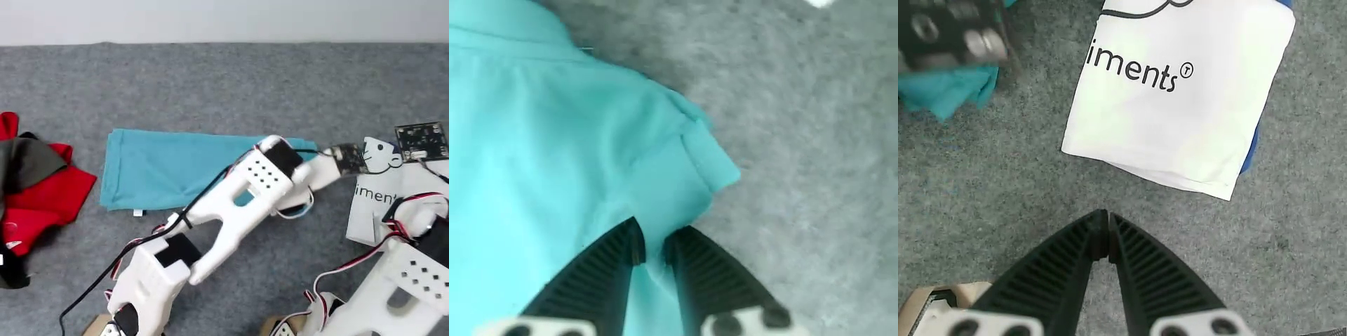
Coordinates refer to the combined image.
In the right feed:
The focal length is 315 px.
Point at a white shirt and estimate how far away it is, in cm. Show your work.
Position in the image: (1179, 105)
Endpoints: (1089, 49), (1264, 104)
Apparent span = sqrt((1264 - 1089)^2 + (104 - 49)^2) = 183 px
True span ≈ 14.0 cm
Distance from the camera = focal length * true span / apparent span = 315 * 14.0 / 183 = 24.1 cm
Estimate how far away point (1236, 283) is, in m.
0.31
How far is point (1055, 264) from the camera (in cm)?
9.9
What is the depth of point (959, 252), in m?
0.24
